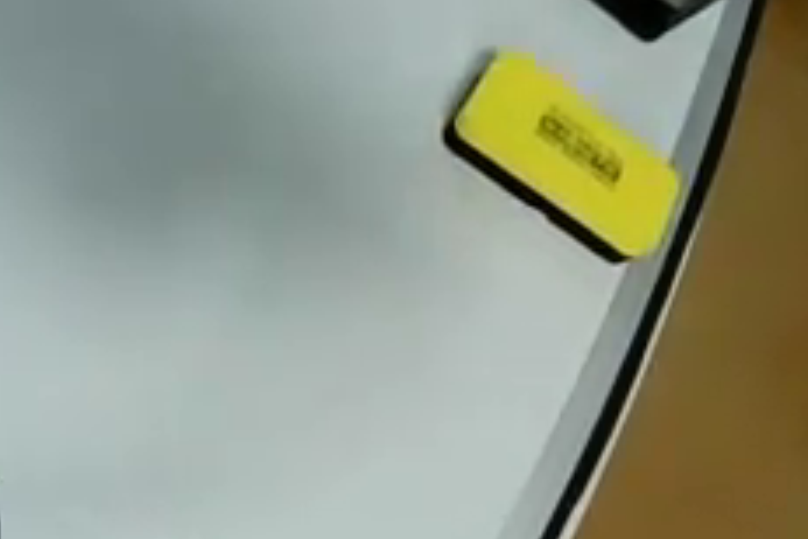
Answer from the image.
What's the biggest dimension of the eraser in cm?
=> 11 cm
